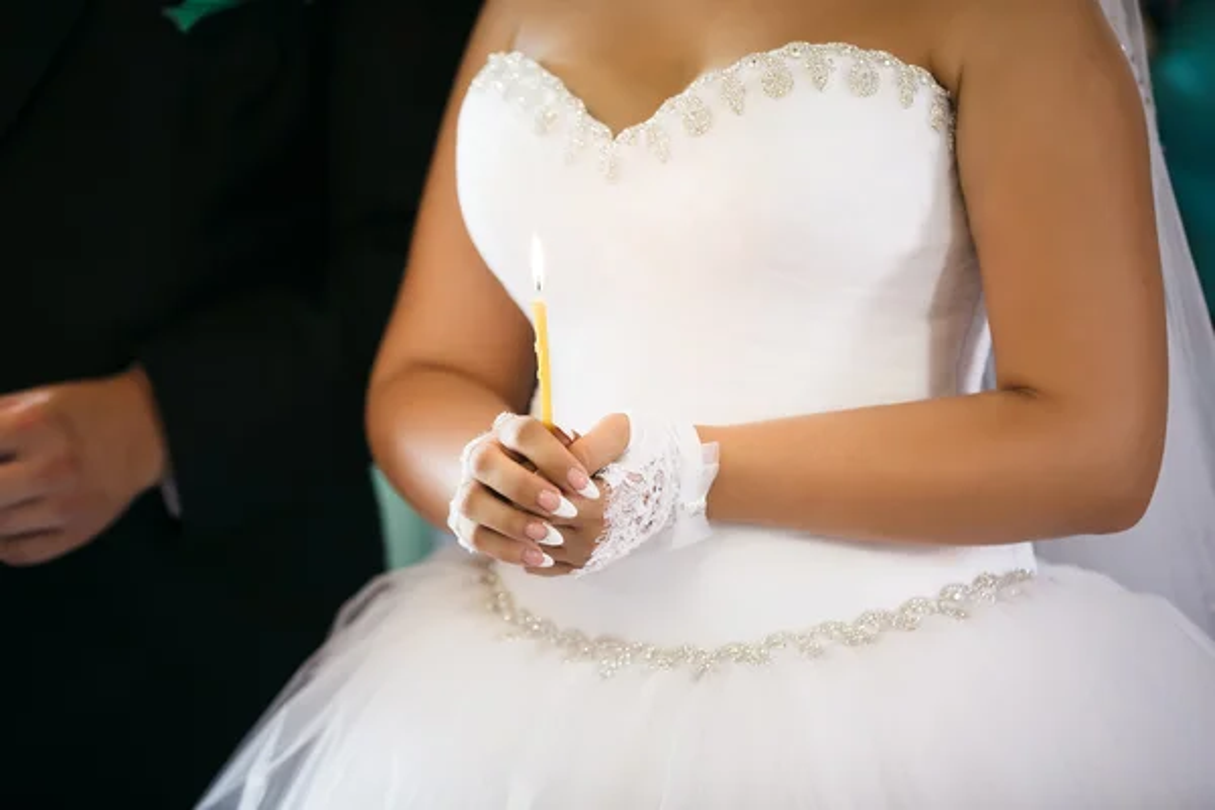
- i need the depth for the yellow candle
A rough figure will do.
- Looking through the camera, the yellow candle is about 1.2 m away.
- If you measured straight from the yellow candle seen at (541, 333) to the point at (102, 572) with a ruler, what would you get? A rough figure will do.
- As the crow flies, the yellow candle seen at (541, 333) to the point at (102, 572) is 0.7 m.
- Tell me the distance from the viewpoint to the point at (102, 572). A rough figure will do.
- The depth of the point at (102, 572) is 1.7 m.
- Say the depth of the point at (839, 118). A rough figure will do.
- From the viewpoint of this photo, the point at (839, 118) is 1.4 m away.
